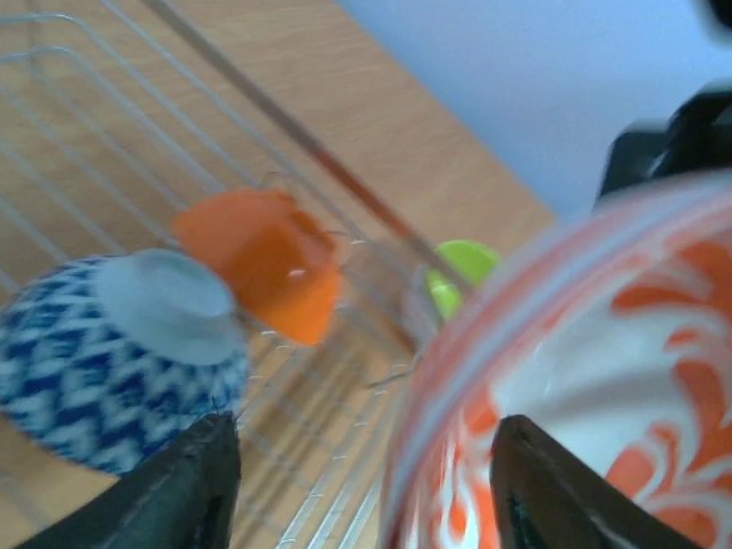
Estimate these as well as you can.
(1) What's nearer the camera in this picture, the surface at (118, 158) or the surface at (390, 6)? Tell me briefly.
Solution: The surface at (118, 158).
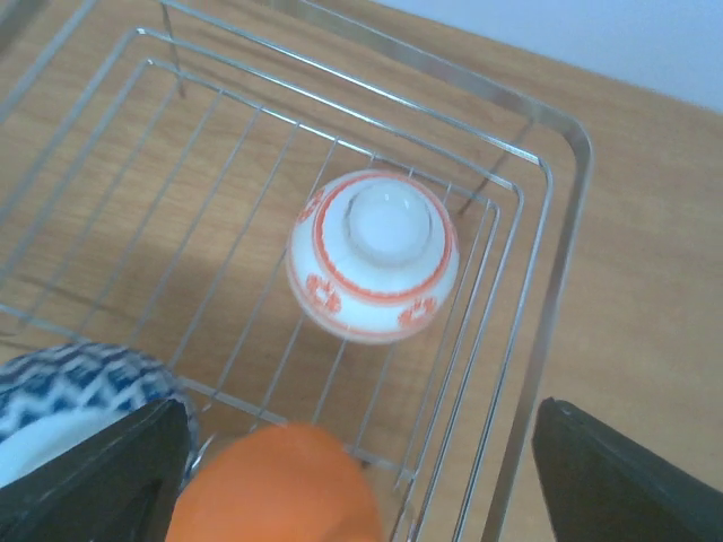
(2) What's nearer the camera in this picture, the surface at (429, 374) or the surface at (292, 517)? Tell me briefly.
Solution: The surface at (292, 517).
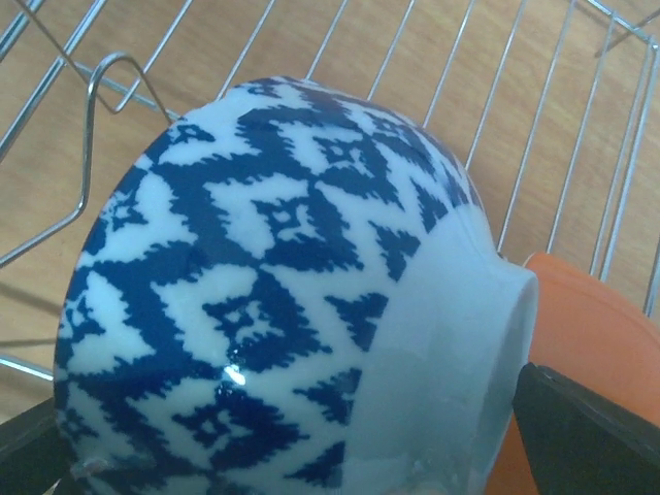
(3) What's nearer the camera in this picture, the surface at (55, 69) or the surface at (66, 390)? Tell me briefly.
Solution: The surface at (66, 390).
